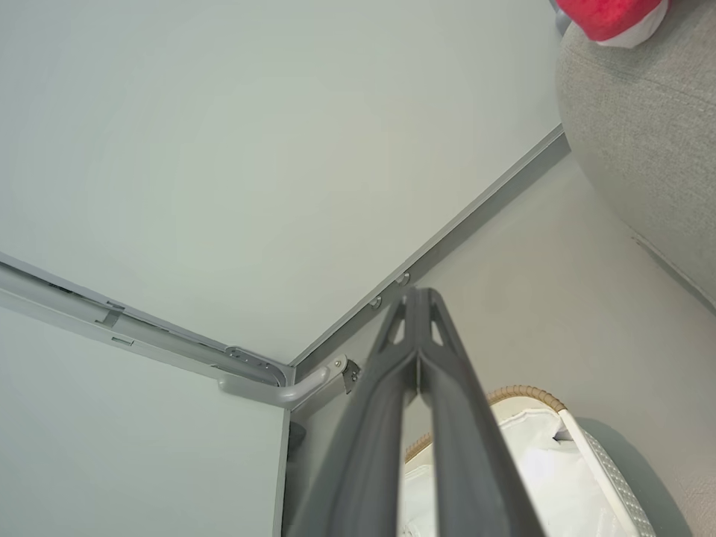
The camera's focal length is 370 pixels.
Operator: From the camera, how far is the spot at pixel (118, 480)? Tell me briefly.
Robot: The range from the camera to the spot at pixel (118, 480) is 604 mm.
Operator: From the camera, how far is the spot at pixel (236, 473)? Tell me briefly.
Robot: The range from the camera to the spot at pixel (236, 473) is 721 mm.
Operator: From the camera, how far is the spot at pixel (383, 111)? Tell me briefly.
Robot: The range from the camera to the spot at pixel (383, 111) is 595 mm.
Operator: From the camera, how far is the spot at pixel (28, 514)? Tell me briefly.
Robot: The range from the camera to the spot at pixel (28, 514) is 514 mm.
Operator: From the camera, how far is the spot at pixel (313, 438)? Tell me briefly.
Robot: The range from the camera to the spot at pixel (313, 438) is 884 mm.
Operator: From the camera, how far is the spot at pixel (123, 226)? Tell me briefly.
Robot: The range from the camera to the spot at pixel (123, 226) is 709 mm.
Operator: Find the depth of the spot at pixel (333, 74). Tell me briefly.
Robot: Looking through the camera, the spot at pixel (333, 74) is about 561 mm away.
